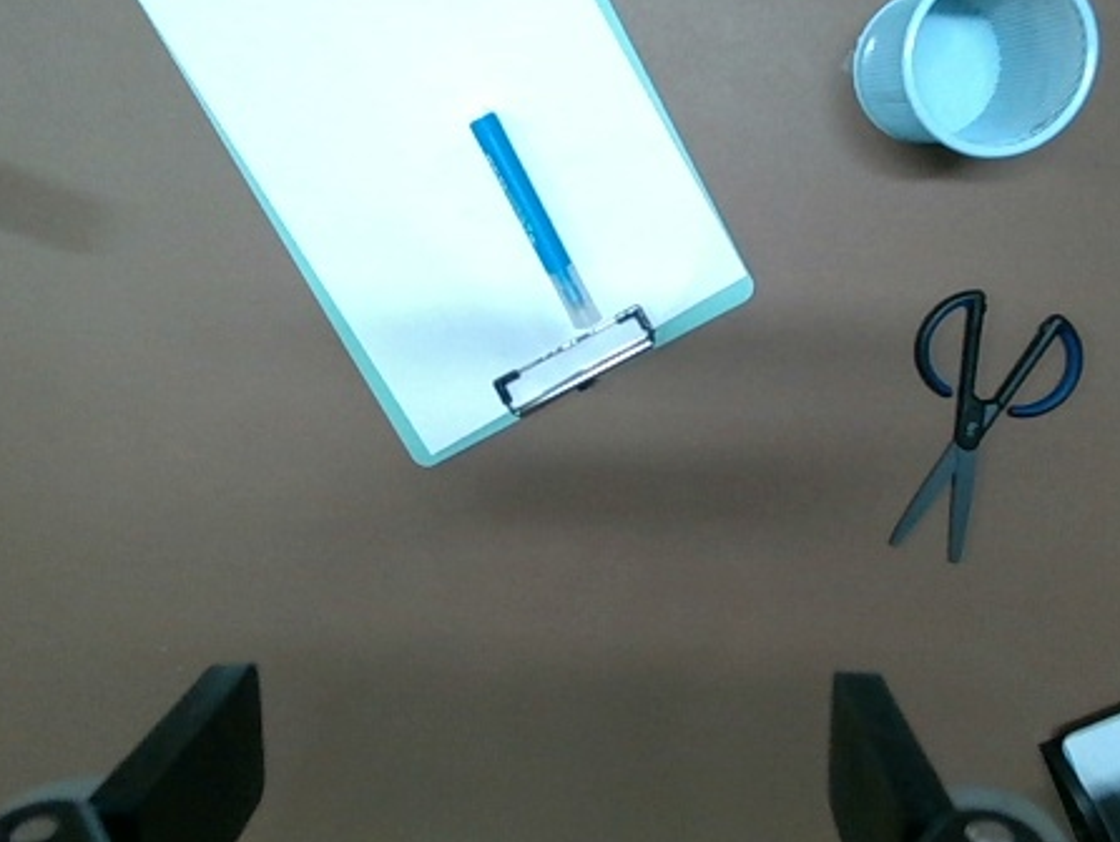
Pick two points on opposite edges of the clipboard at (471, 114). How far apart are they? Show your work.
True span ≈ 22.1 cm
Opposite edges: (272, 222), (624, 33)
Apparent span = sqrt((624 - 272)^2 + (222 - 33)^2) = 400 px
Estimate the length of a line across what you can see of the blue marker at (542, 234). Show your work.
True span ≈ 12.7 cm
Opposite edges: (482, 119), (590, 324)
Apparent span = sqrt((590 - 482)^2 + (324 - 119)^2) = 232 px
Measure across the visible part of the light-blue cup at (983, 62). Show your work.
True span ≈ 11.7 cm
Opposite edges: (870, 119), (1090, 9)
Apparent span = sqrt((1090 - 870)^2 + (119 - 9)^2) = 246 px
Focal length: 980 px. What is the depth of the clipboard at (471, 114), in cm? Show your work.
Distance = focal length * true span / apparent span = 980 * 22.1 / 400 = 54.1 cm
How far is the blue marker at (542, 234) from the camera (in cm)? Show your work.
Distance = focal length * true span / apparent span = 980 * 12.7 / 232 = 53.6 cm
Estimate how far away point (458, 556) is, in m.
0.585
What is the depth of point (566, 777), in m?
0.615
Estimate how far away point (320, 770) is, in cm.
61.1
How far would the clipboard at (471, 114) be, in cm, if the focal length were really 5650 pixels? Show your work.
Distance = focal length * true span / apparent span = 5650 * 22.1 / 400 = 312.2 cm
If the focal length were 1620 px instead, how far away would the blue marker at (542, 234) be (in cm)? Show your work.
Distance = focal length * true span / apparent span = 1620 * 12.7 / 232 = 88.7 cm
